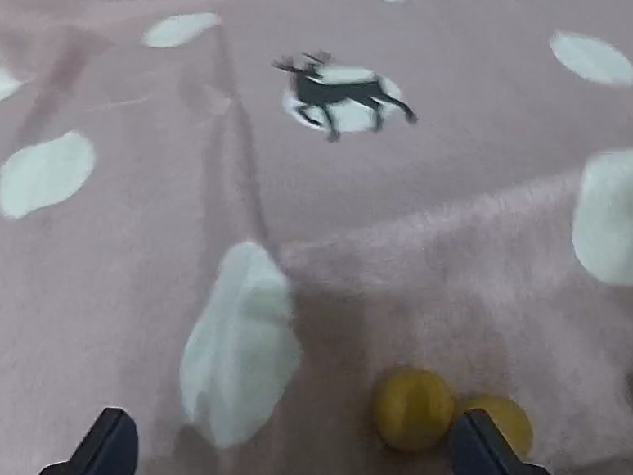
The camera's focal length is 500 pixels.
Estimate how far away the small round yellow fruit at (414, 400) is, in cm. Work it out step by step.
Actual size ≈ 2.7 cm
Endpoints: (414, 368), (414, 451)
Size in the image = 451 − 368 = 83 px
Depth = focal length × actual size ÷ size in the image = 500 × 2.7 ÷ 83 = 16.3 cm
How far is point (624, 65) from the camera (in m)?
0.293
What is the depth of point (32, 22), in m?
0.371
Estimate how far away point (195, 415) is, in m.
0.177
